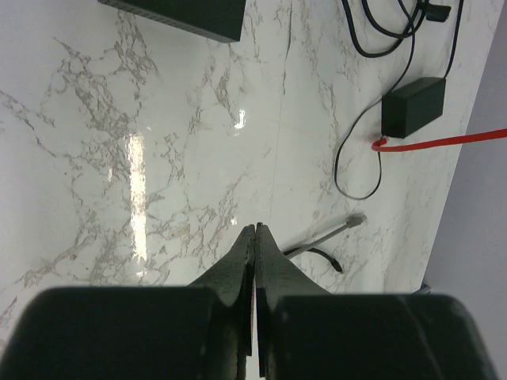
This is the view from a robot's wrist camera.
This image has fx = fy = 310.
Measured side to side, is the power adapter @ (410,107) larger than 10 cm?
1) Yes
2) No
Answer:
2
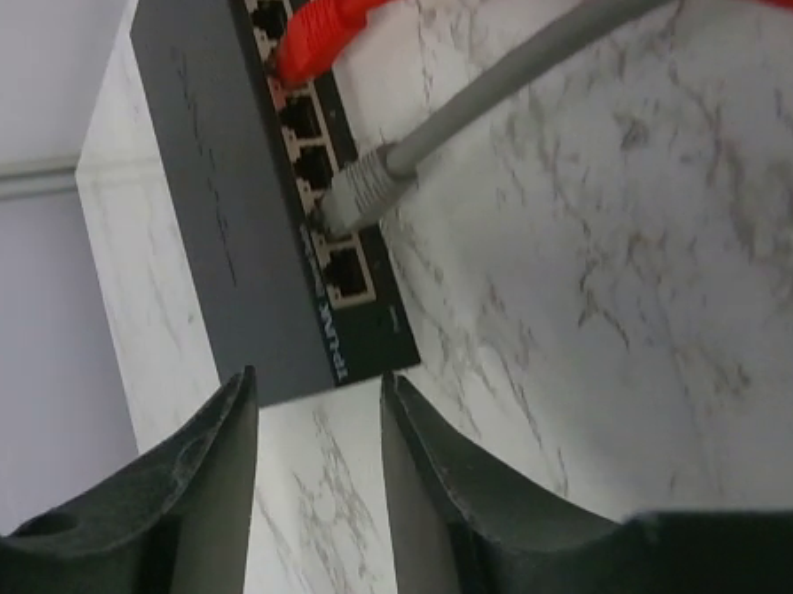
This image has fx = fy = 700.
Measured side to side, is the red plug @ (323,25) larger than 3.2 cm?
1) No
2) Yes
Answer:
1
